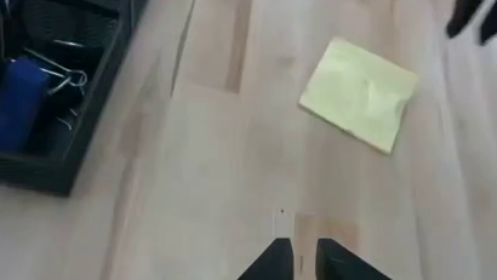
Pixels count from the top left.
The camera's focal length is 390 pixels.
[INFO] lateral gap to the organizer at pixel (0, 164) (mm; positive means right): -133
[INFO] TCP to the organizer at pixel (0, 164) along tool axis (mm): 72
